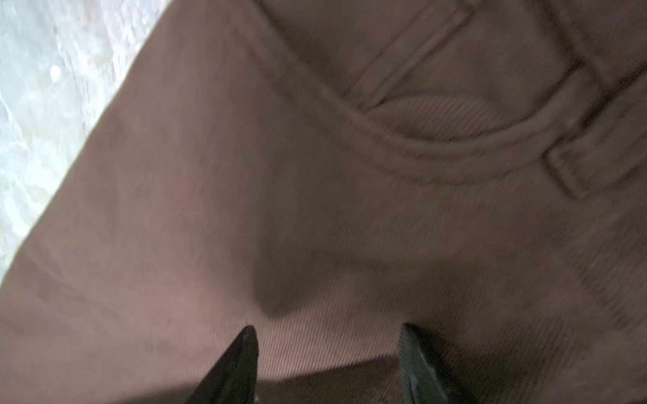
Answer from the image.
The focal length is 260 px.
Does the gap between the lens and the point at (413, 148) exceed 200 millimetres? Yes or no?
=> No
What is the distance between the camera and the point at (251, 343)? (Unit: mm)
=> About 89 millimetres.
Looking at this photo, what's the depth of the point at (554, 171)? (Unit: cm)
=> 7.3 centimetres.
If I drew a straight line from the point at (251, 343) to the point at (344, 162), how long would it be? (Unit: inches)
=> ~2.6 inches
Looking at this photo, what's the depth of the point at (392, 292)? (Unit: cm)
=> 9.4 centimetres.
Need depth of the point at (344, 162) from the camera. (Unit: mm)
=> Somewhere near 92 millimetres.
